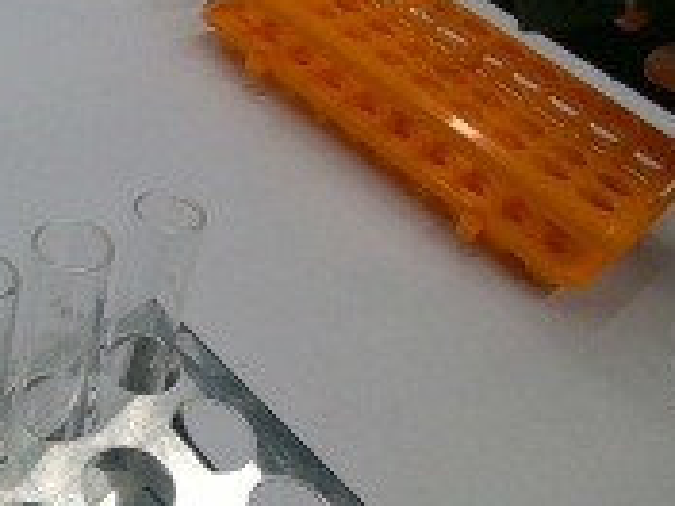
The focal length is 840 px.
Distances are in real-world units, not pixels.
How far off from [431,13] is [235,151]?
0.15 m

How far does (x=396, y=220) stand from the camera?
1.300 ft

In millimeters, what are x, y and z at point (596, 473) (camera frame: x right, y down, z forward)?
(92, 80, 327)

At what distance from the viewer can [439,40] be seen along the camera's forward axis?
0.45 metres

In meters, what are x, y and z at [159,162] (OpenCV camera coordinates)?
(-0.079, -0.040, 0.361)

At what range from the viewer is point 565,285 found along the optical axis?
0.38 meters

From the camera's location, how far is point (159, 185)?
13.75 inches

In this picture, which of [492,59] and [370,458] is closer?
[370,458]

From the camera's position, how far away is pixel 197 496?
164 mm

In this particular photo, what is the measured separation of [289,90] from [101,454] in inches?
11.76

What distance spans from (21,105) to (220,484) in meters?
0.24

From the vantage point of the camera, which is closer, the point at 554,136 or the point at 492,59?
the point at 554,136

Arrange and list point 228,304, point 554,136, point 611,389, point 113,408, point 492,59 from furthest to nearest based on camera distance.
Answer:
point 492,59 → point 554,136 → point 611,389 → point 228,304 → point 113,408

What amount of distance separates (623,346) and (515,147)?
9.8cm

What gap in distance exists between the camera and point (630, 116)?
1.495 ft

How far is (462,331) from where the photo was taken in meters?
0.36

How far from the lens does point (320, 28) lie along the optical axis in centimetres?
40.7

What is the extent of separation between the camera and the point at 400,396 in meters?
0.32

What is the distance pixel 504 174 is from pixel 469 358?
0.08 m

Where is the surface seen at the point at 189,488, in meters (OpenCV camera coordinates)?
(-0.030, 0.047, 0.164)

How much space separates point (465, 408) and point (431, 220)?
0.11m

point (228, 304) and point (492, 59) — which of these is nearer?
point (228, 304)

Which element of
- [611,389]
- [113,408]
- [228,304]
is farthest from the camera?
[611,389]
